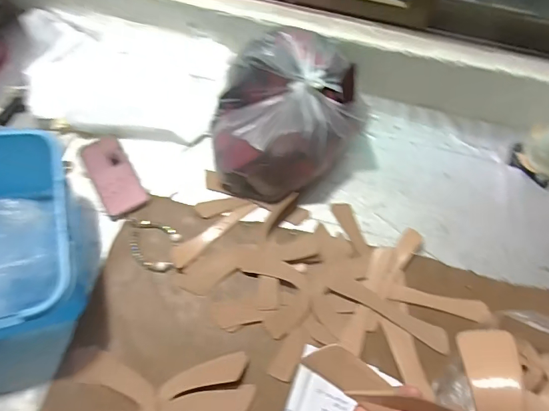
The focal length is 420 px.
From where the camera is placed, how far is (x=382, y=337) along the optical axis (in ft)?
2.03

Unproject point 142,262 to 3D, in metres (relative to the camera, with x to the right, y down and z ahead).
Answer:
(-0.205, 0.089, 0.651)

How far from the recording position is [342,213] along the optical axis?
71.2 cm

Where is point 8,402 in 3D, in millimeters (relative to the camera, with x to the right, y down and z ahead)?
(-357, 265, 562)

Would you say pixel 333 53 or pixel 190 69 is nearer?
pixel 333 53

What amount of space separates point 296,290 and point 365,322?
0.371 ft

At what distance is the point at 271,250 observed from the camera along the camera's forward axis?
0.67m

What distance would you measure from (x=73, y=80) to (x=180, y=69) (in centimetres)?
19.7

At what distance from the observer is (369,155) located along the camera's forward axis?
0.77m

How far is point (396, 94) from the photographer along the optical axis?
85.2 centimetres

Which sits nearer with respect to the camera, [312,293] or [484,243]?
[312,293]

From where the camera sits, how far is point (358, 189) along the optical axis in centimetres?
73.4

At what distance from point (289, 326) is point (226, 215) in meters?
0.21

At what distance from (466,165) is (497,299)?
0.25m

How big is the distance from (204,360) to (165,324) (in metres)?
0.08

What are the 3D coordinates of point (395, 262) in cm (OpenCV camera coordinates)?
(19.4, 9.2, 67.1)

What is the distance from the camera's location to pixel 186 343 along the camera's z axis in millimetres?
605

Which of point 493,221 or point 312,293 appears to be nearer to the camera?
point 312,293

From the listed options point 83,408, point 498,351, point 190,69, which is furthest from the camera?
point 190,69

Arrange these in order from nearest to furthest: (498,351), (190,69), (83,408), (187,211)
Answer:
(498,351), (83,408), (187,211), (190,69)

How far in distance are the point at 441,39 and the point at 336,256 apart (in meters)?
0.43

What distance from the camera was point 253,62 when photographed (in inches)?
24.92

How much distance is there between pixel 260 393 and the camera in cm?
58.0
